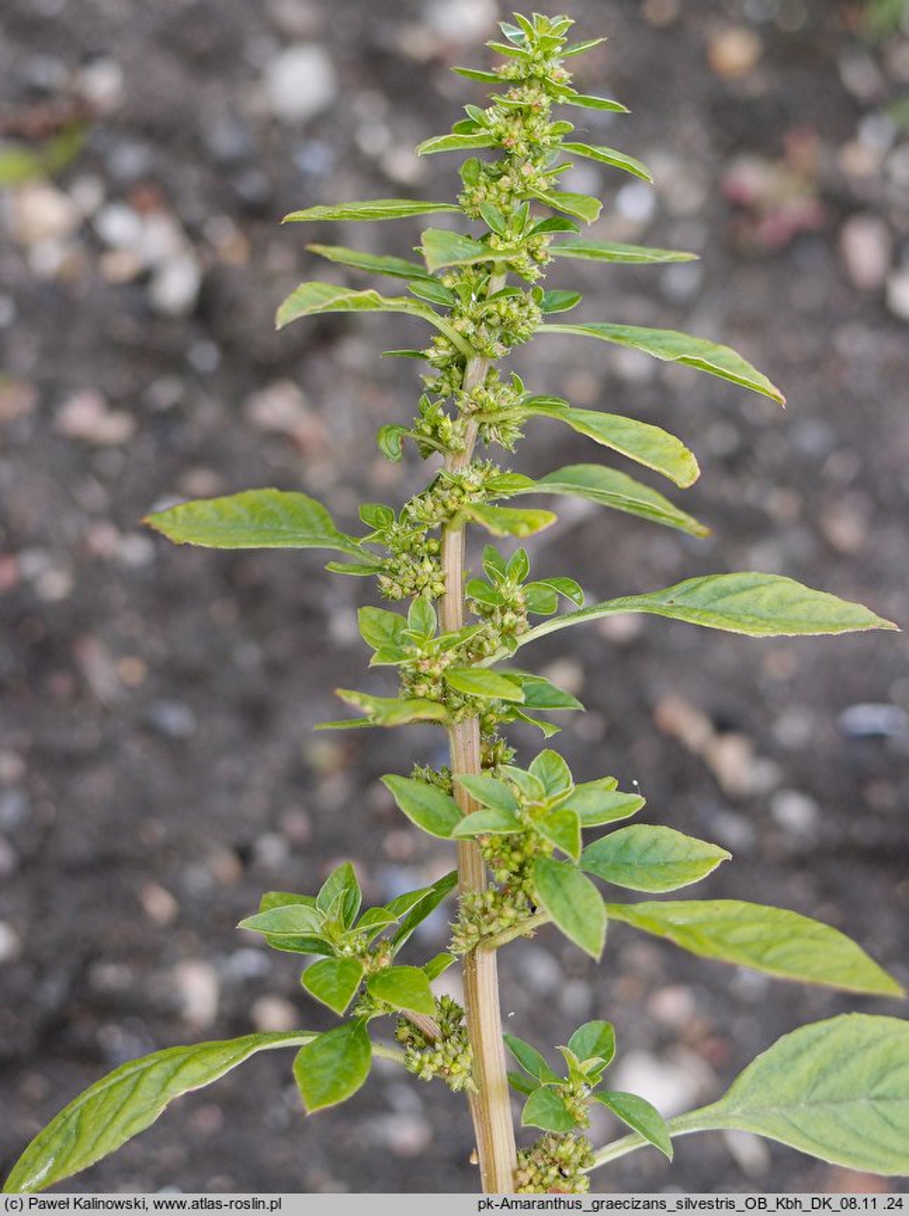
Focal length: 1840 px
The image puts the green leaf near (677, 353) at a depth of 11.3 inches.
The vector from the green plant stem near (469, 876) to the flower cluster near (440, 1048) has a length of 1.1 inches.
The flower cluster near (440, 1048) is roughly 0.4 inches across.
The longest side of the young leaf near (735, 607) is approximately 2.4 inches.
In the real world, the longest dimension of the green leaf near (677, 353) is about 1.6 inches.
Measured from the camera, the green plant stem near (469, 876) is 11.5 inches away.
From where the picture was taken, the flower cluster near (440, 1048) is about 11.5 inches away.
